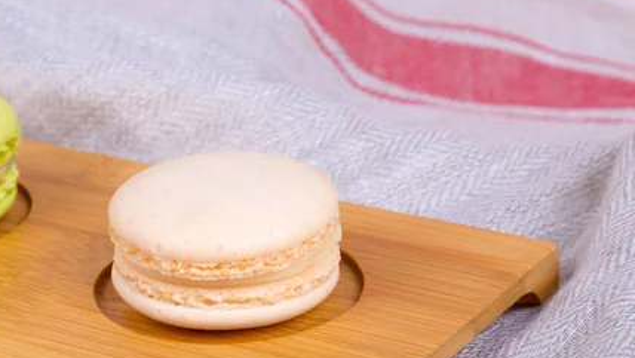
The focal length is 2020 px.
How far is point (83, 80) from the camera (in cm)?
52.9
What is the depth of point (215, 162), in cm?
41.8
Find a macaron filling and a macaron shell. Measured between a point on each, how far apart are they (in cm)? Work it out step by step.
Macaron filling: pixel (235, 285), depth ≈ 39.8 cm
Macaron shell: pixel (224, 315), depth ≈ 39.8 cm
Offset across the image ≈ 0.6 cm
Depth offset = 39.8 − 39.8 = 0.0 cm
Total distance = √(offset across the image² + depth offset²) = √(0.6² + 0.0²) = 0.6 cm
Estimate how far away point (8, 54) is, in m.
0.545
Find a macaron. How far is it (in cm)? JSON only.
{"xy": [224, 241], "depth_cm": 39.1}
